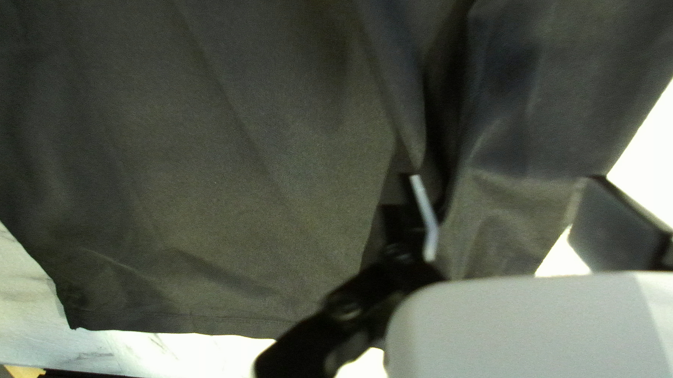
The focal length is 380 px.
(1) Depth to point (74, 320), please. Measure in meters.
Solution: Somewhere near 0.306 meters.
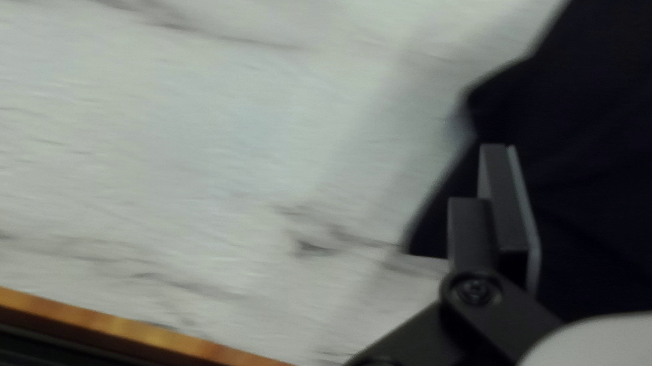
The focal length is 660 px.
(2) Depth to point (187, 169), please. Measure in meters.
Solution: Somewhere near 0.235 meters.
